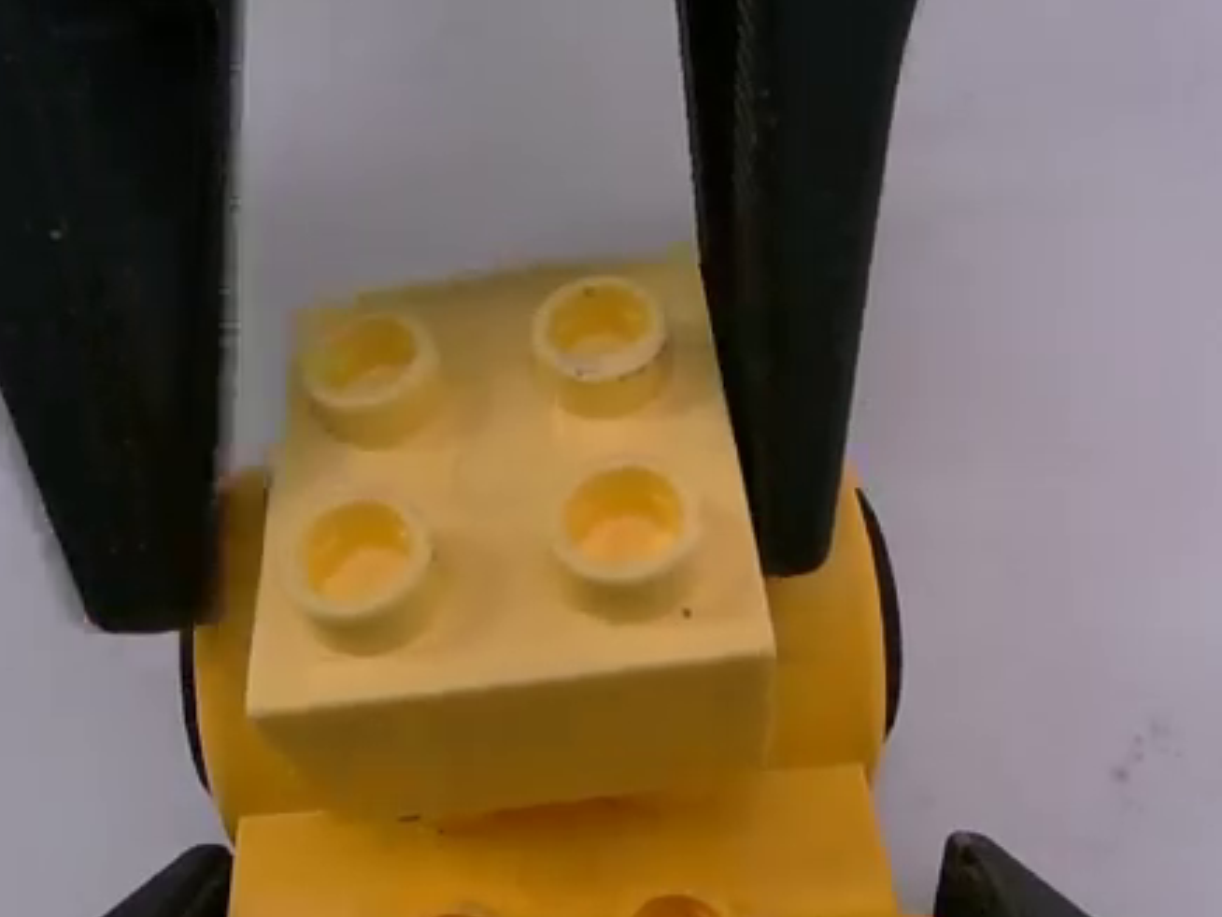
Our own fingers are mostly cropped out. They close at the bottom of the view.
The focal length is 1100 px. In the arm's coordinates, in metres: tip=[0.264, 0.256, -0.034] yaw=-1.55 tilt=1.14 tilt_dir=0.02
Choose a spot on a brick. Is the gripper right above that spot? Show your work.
Brick: pixel (508, 520)
Going straight down, the gripper lands at: (588, 904)
Offset right in the image ≈ -0.005 m
Offset up in the image ≈ 0.012 m
Image right, in the arm's axes = (cos(yaw), sin(yaw)) = (cos(-1.55), sin(-1.55)) = (0.021, -1.000)
Image up, in the arm's axes = (-sin(yaw), cos(yaw)) = (1.000, 0.021)
Move = offset right × image right + offset up × image up = -0.005 × (0.021, -1.000) + 0.012 × (1.000, 0.021) = (0.012, 0.005) m
Goal = tip + move = (0.264, 0.256) + (0.012, 0.005) = (0.276, 0.261) m
Length of the move = √(0.012² + 0.005²) = 0.013 m
Lined up (within 0.02 m)? 0.013 < 0.02, so yes
